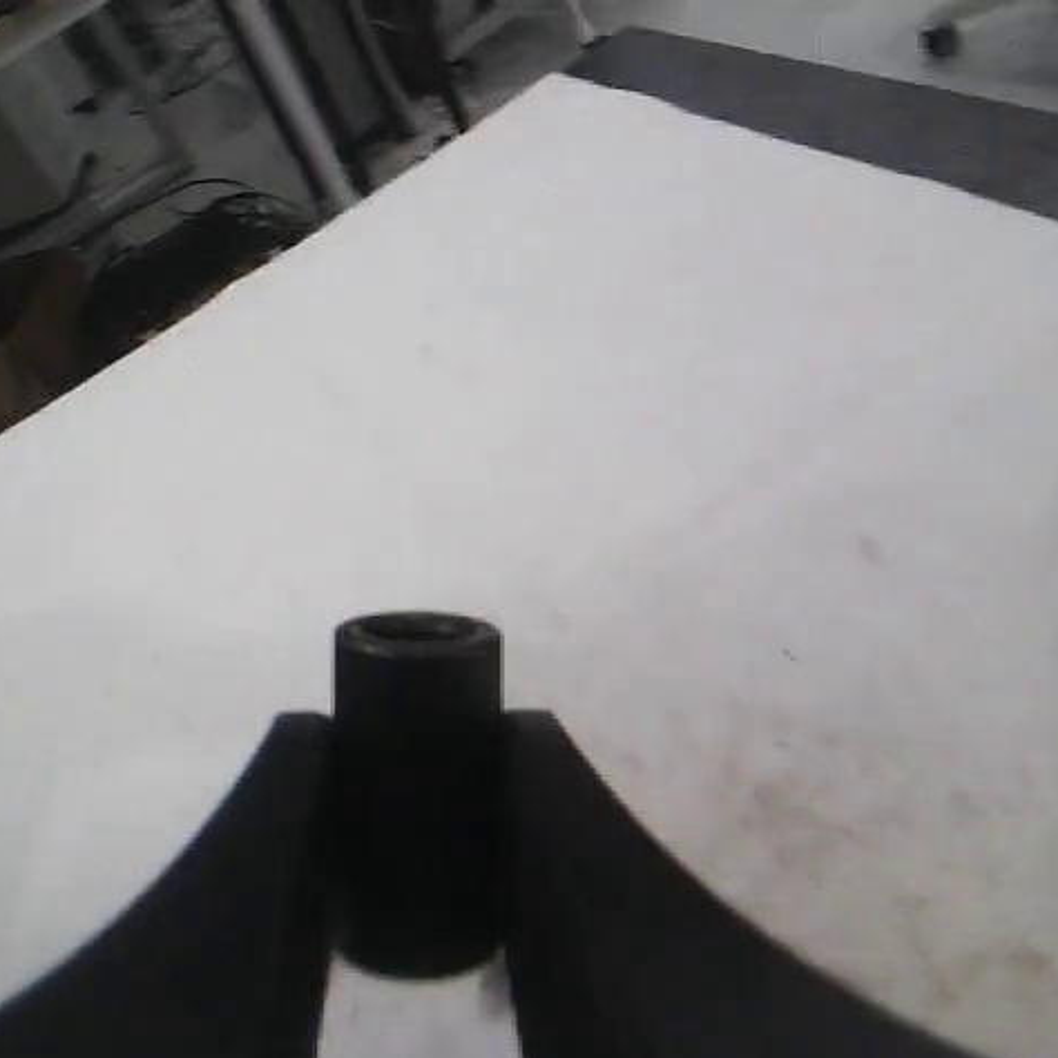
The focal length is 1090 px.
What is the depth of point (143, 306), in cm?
194.2
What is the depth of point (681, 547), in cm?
44.5
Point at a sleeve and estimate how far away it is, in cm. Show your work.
Location: (416, 672)
Edges: (417, 612), (417, 978)
Size in pixels = 978 - 612 = 366 px
Real size ≈ 3.5 cm
Distance from the camera = focal length · real size / size in pixels = 1090 · 3.5 / 366 = 10.4 cm
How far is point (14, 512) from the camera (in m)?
0.66
